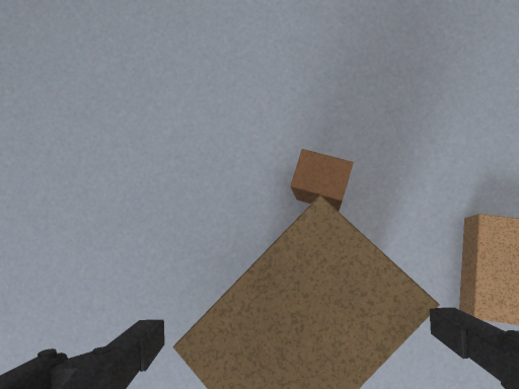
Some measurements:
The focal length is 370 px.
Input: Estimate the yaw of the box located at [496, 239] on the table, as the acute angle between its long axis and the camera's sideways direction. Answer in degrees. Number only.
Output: 82
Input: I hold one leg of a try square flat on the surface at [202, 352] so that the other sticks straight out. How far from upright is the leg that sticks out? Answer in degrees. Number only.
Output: 0
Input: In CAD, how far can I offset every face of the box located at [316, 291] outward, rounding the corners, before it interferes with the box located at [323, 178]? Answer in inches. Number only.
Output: 0.9
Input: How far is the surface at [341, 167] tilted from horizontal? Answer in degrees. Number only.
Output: 0
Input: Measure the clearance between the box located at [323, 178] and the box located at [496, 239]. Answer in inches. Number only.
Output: 4.5
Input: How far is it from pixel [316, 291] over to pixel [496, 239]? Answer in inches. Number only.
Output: 9.3
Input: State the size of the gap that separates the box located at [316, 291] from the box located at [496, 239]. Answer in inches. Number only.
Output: 3.1
